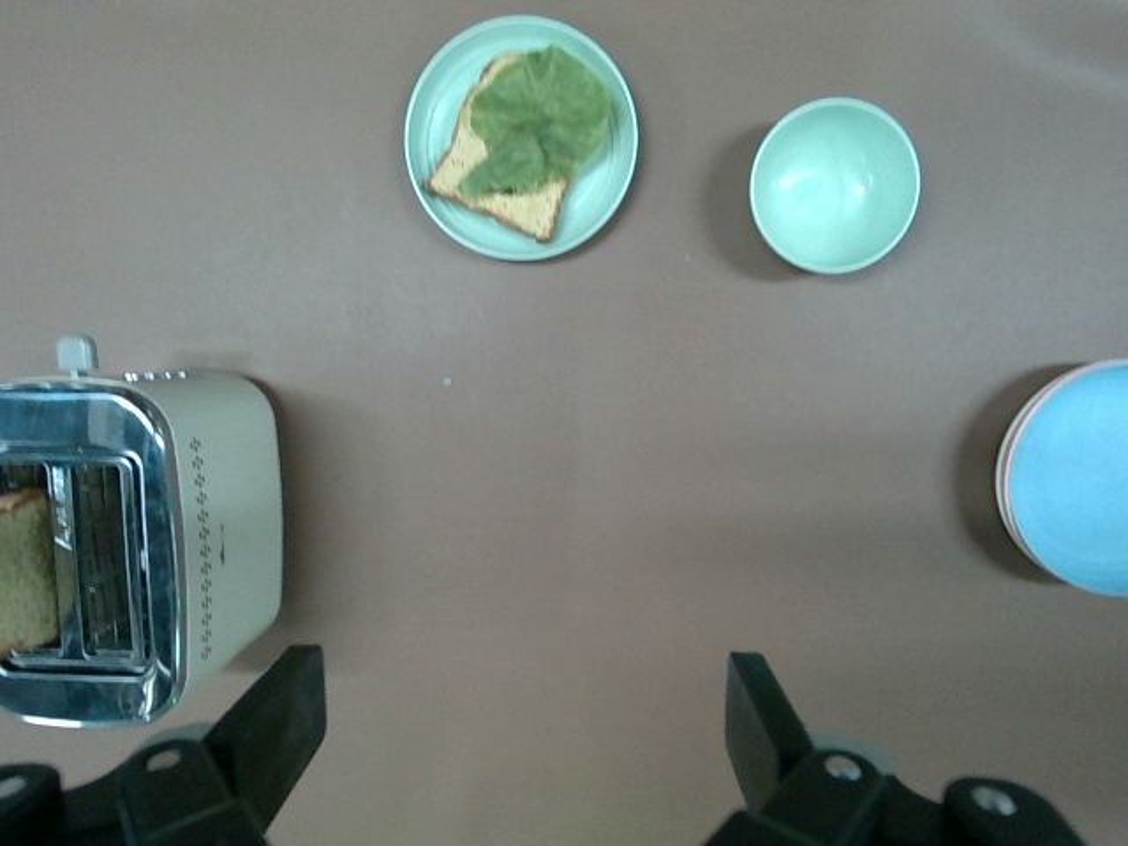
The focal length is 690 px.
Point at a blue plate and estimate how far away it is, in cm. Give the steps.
Pixel: (1079, 478)
Opposite edges: (1061, 376), (1061, 580)
Apparent size = 580 - 376 = 204 px
True size ≈ 17.6 cm
Distance from the camera = focal length * true size / apparent size = 690 * 17.6 / 204 = 59.5 cm
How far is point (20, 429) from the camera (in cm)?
46.3
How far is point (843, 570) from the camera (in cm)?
62.7
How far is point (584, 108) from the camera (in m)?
0.569
